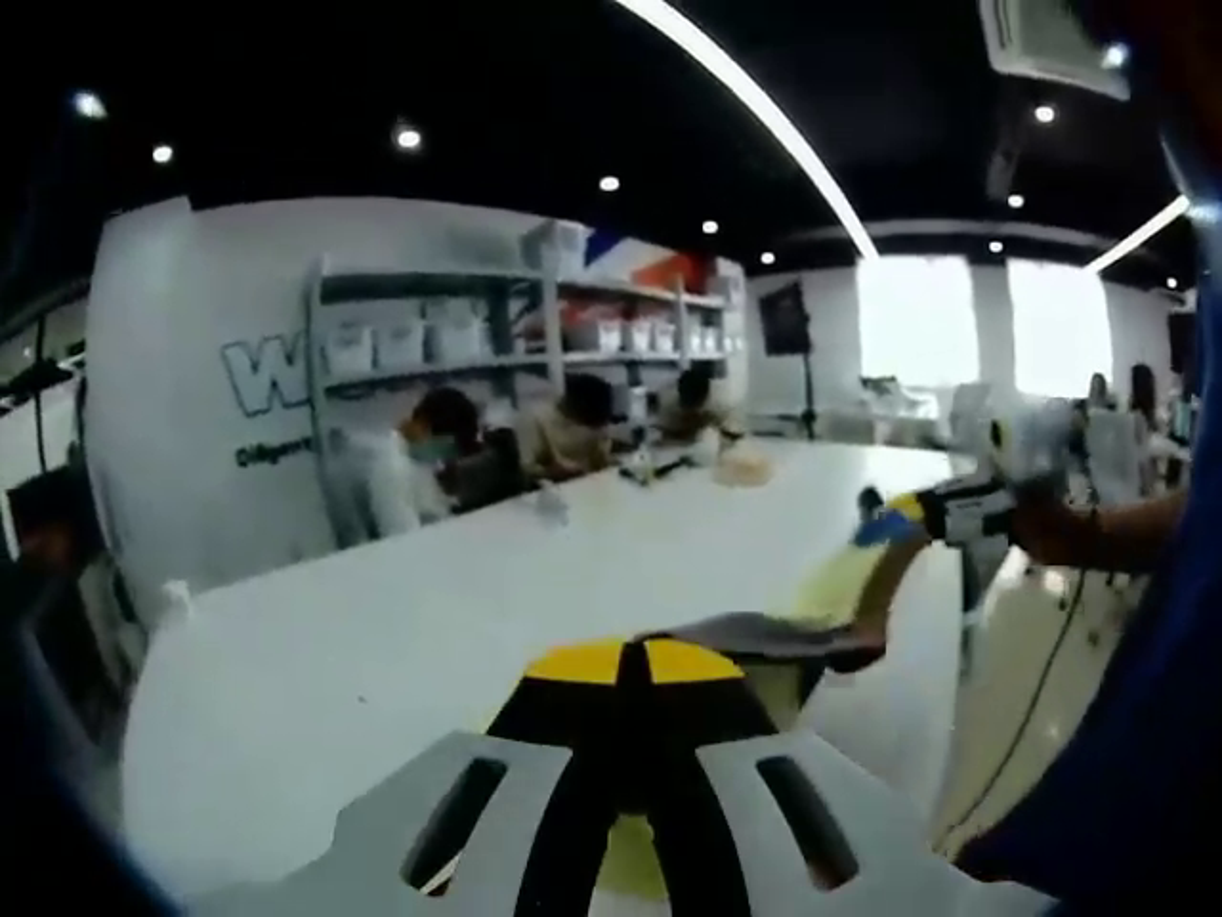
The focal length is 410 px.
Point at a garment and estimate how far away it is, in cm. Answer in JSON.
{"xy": [554, 444], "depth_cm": 194.9}
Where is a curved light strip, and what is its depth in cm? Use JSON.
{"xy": [787, 132], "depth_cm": 171.6}
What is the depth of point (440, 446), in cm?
134.6
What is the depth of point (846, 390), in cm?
485.1
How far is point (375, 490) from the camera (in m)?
1.262
